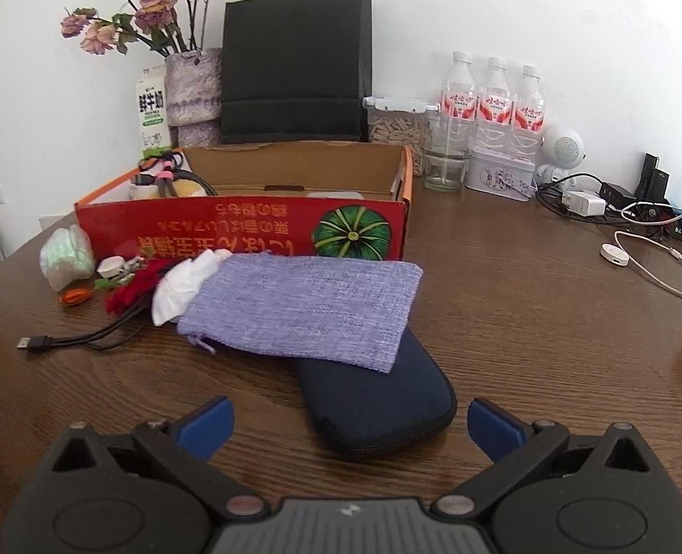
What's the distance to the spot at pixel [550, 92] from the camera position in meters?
0.518 m
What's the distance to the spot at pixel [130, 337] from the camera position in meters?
0.226 m
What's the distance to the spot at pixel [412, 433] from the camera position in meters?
0.149 m
